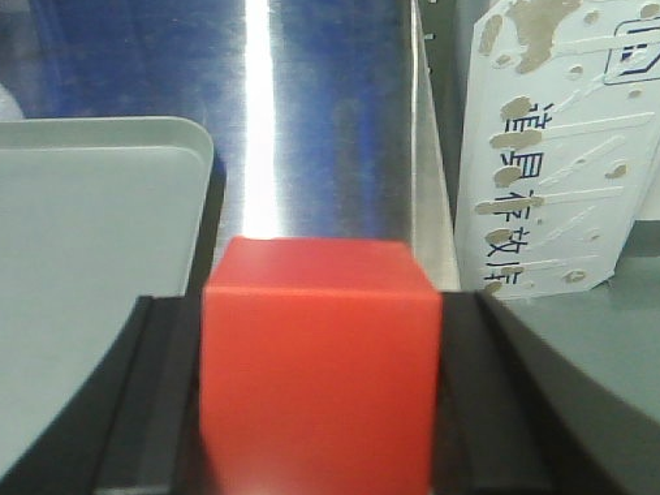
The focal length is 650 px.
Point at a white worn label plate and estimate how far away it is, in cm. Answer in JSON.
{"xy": [585, 133], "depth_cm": 91.5}
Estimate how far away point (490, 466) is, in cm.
7.4
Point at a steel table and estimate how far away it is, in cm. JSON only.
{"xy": [287, 55], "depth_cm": 44.4}
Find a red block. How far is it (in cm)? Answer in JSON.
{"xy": [320, 362], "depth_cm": 8.6}
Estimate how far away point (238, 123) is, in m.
0.402
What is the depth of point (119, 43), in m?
0.472
